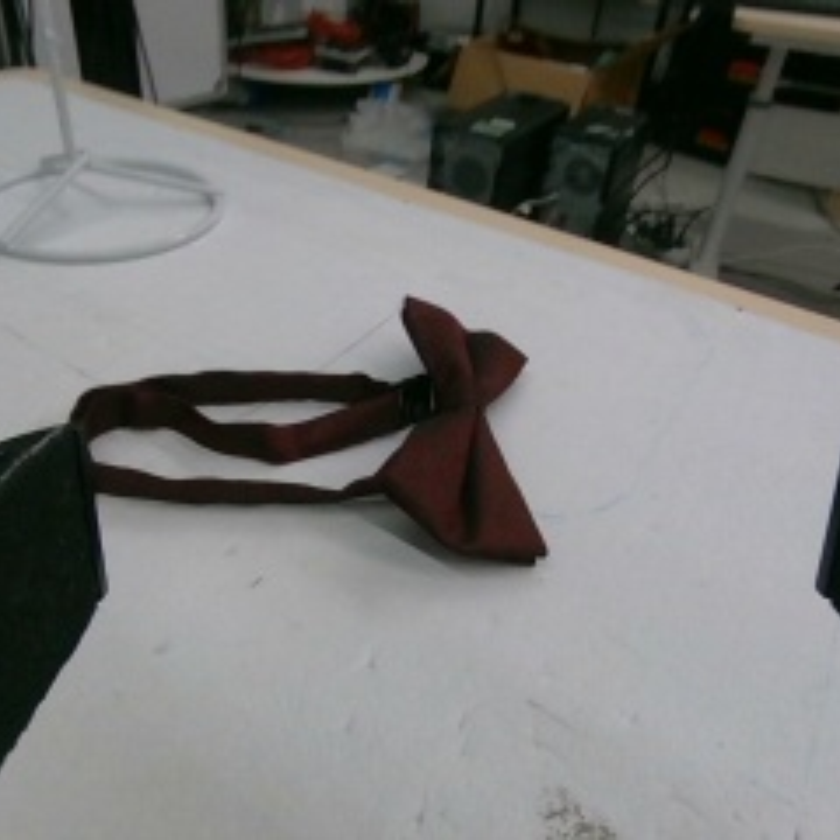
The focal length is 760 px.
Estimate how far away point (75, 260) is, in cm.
37.5
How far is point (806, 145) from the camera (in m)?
1.62
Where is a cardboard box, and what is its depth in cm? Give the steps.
Location: (498, 71)
Endpoints: (456, 74), (645, 71)
Size in pixels = √((645 - 456)² + (74 - 71)²) = 189 px
Physical size ≈ 62.4 cm
Distance from the camera = focal length × physical size / size in pixels = 760 × 62.4 / 189 = 250.9 cm
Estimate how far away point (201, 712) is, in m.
0.19
